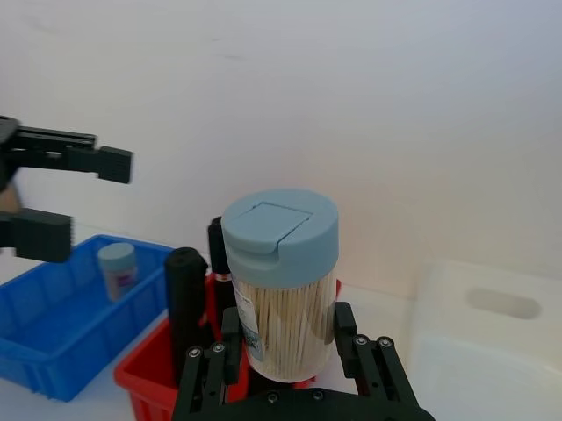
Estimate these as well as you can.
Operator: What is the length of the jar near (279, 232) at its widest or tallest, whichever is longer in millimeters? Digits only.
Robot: 82
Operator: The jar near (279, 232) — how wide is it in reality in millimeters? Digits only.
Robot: 40
